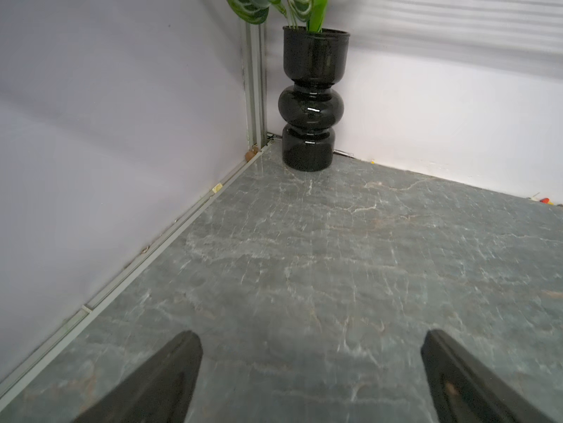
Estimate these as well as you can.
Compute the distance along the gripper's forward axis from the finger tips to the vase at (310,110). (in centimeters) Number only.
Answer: 30
